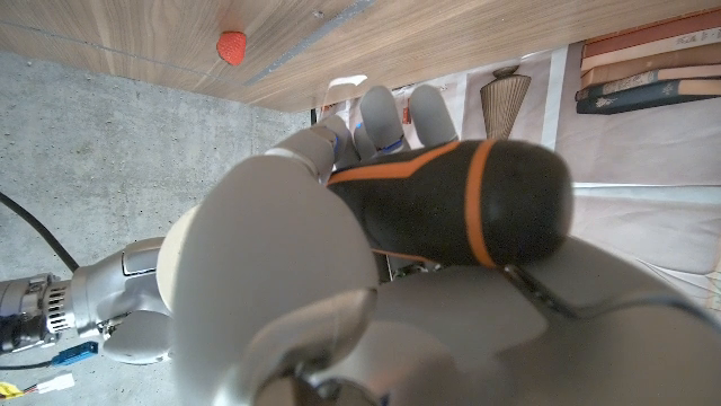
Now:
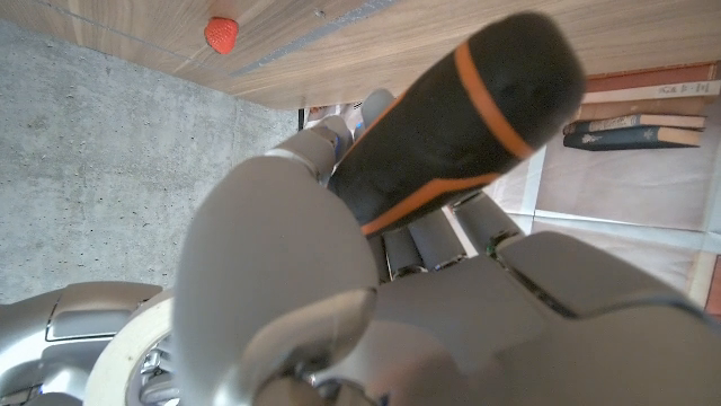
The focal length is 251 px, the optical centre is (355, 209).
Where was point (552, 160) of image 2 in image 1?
[566, 129]
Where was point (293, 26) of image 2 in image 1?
[296, 30]
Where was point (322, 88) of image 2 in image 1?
[330, 86]
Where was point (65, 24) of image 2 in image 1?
[100, 57]
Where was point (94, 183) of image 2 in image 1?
[134, 197]
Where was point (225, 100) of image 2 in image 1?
[242, 109]
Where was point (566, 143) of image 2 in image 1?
[579, 110]
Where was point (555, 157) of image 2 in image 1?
[569, 125]
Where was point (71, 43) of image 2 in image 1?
[105, 74]
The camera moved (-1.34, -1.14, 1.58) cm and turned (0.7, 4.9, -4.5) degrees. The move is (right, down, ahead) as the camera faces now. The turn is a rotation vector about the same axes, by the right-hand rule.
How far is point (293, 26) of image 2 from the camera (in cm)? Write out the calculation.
Same point in image 1: (296, 30)
Lens distortion: small, but non-square pixels can throw off triangulation
Estimated depth ≈ 35.8 cm
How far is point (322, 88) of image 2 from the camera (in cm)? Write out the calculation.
Same point in image 1: (330, 86)
Lens distortion: small, but non-square pixels can throw off triangulation
Estimated depth ≈ 60.4 cm
